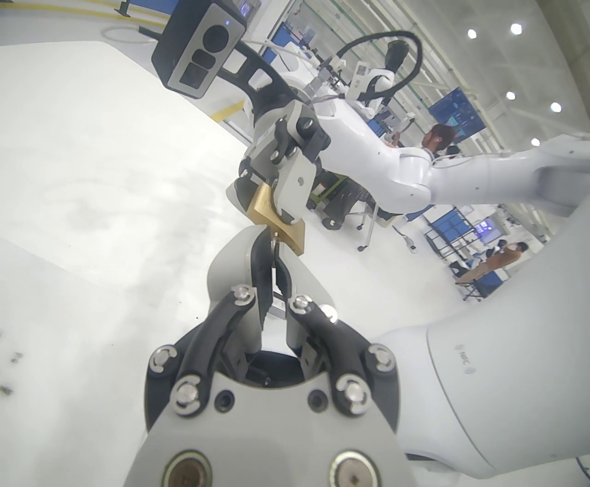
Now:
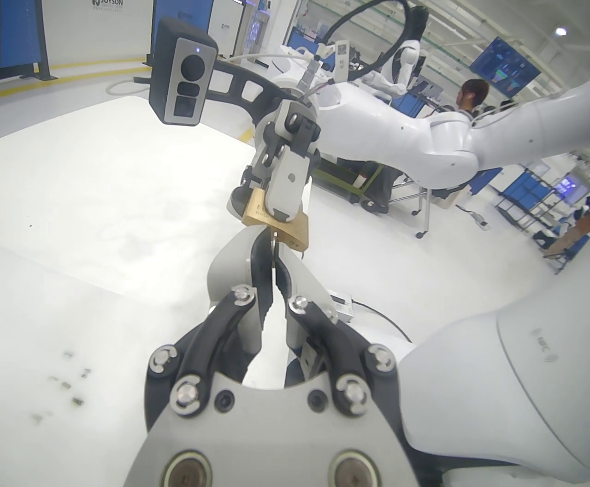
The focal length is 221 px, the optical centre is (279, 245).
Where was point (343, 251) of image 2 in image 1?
hidden
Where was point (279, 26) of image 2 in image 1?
[268, 16]
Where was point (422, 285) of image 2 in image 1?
[358, 293]
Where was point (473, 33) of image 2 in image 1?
[439, 78]
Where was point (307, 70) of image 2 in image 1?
[317, 77]
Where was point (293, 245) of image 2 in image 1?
[291, 248]
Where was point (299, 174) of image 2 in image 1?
[307, 179]
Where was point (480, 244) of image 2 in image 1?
[408, 264]
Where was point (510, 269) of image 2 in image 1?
[427, 289]
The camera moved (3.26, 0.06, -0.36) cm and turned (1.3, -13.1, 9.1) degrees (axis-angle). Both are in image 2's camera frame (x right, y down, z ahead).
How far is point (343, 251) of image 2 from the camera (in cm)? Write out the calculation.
Same point in image 1: hidden, so can't triangulate
Depth: about 159.1 cm
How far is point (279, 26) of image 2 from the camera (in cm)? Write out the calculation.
Same point in image 1: (268, 16)
Lens distortion: too large to triangulate
Depth: about 391.2 cm
